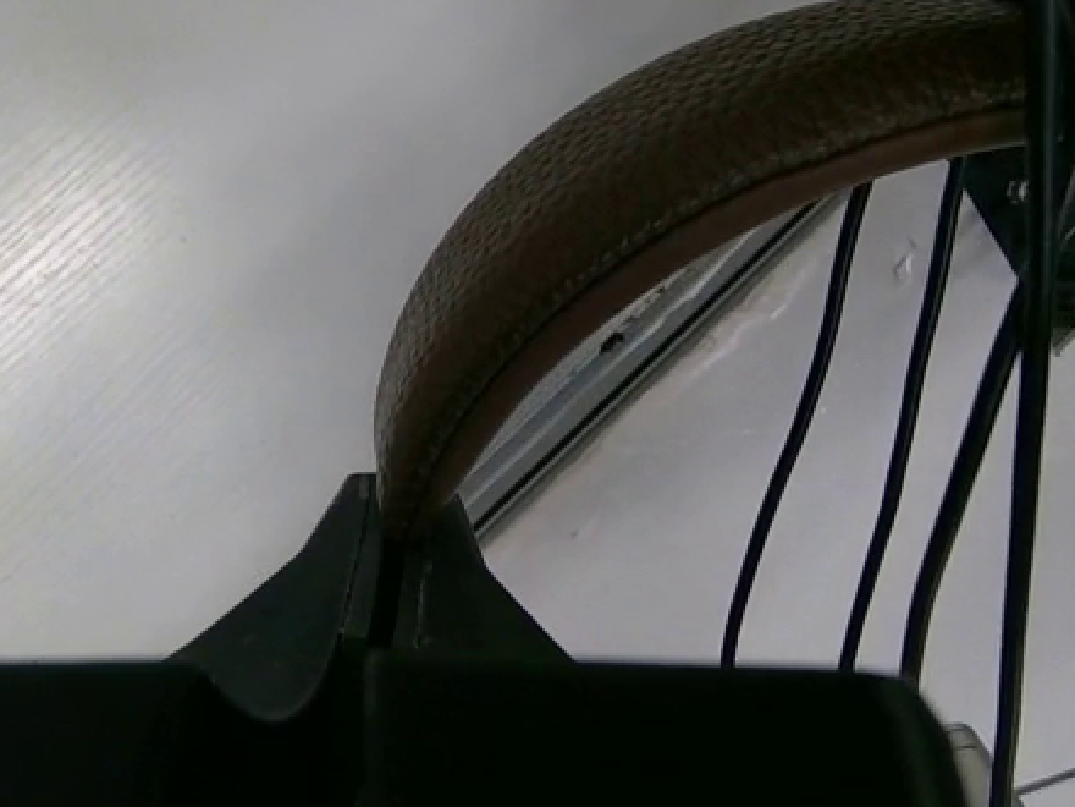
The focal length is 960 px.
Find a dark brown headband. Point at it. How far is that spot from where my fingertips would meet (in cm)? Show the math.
Where the fingertips would meet: pixel (405, 502), depth ≈ 14.9 cm
Dark brown headband: pixel (690, 167), depth ≈ 9.7 cm
Forward = object depth − fingertip depth = 9.7 − 14.9 = -5.2 cm
Right of the fingertips ≈ 3.1 cm
Down from the fingertips ≈ -4.0 cm
Straight-line distance = √(forward² + right² + down²) = √((-5.2)² + 3.1² + (-4.0)²) = 7.3 cm
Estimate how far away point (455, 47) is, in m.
0.345
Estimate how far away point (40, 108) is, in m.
0.317
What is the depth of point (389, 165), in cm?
34.8
